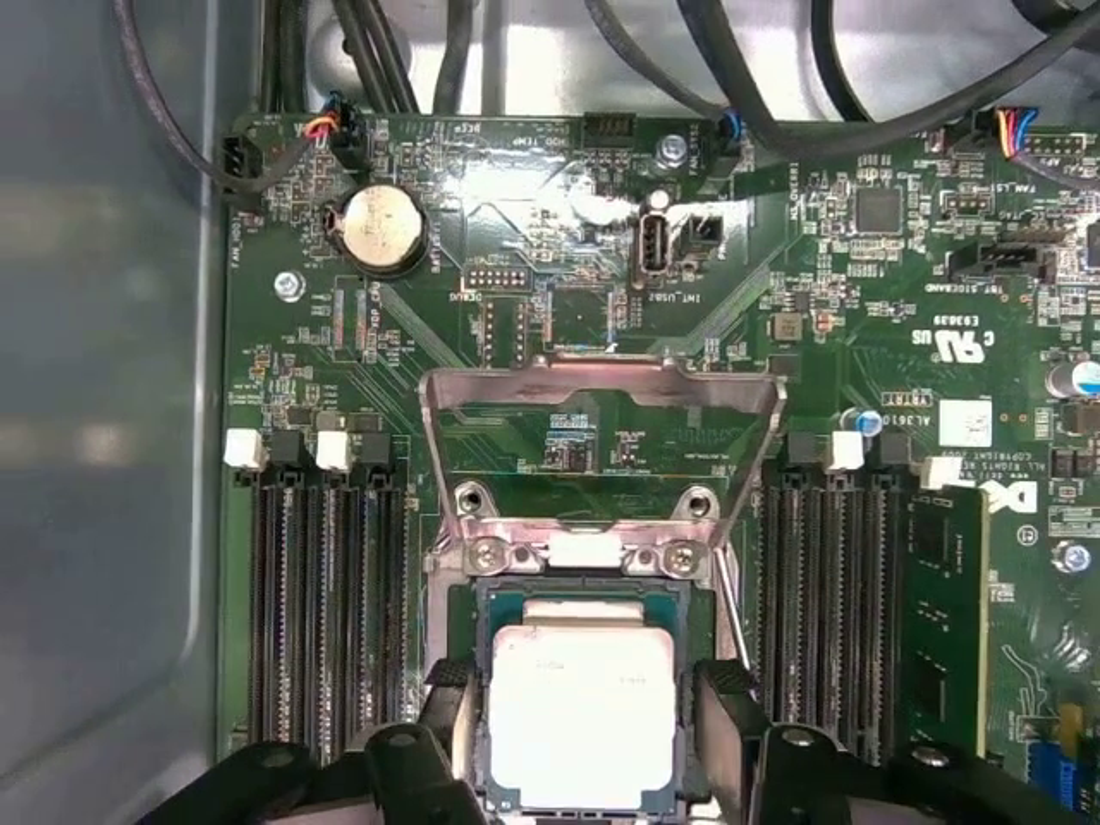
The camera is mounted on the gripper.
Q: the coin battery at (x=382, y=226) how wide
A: 0.022 m
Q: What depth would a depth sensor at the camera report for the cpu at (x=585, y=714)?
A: 0.159 m
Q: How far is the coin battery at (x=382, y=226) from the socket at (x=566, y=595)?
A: 0.100 m
